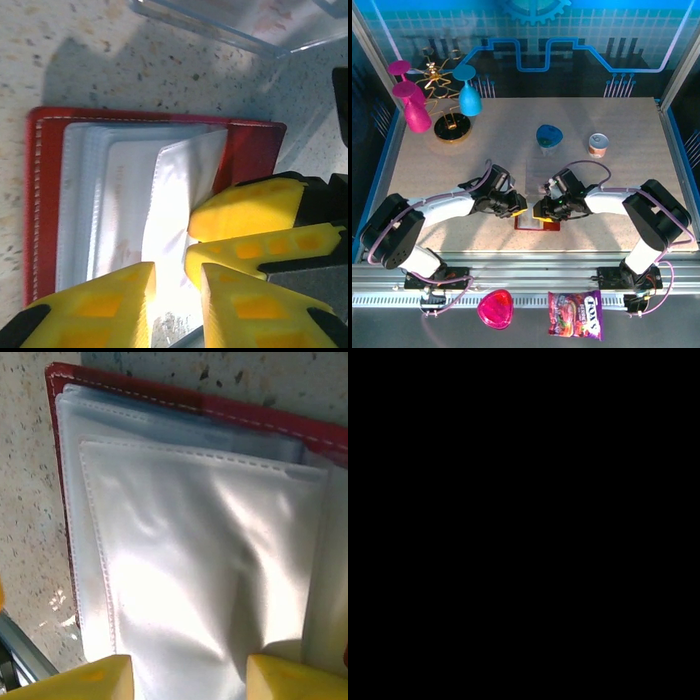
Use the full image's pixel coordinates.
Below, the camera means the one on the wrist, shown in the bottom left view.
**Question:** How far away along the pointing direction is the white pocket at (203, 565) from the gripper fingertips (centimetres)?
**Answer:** around 0.7 centimetres

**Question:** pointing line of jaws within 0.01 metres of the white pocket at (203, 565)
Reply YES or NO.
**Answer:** NO

